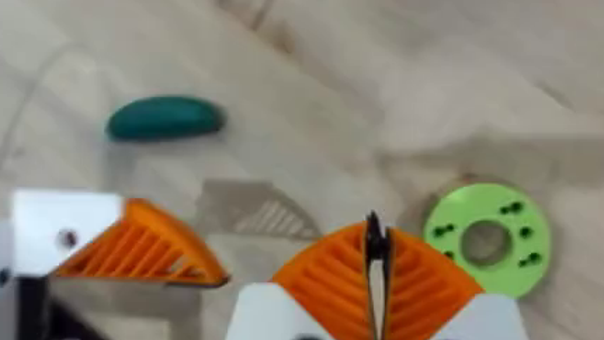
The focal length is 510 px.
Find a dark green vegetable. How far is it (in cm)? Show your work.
Pixel: (166, 117)
Endpoints: (107, 123), (223, 112)
Size in the image = √((223 - 107)² + (123 - 112)²) = 117 px
Real size ≈ 8.5 cm
Depth = focal length × real size / size in the image = 510 × 8.5 / 117 = 37.1 cm
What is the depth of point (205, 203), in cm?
40.4
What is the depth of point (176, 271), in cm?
24.1
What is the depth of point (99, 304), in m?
0.426
